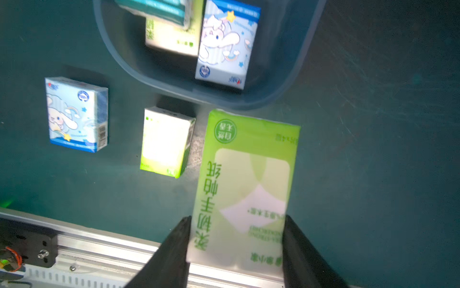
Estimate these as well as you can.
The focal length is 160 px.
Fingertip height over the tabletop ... 5 inches
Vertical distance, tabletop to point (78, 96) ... 1 inch
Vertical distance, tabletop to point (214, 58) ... 1 inch
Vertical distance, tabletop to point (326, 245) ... 0 inches
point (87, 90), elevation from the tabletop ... 1 inch
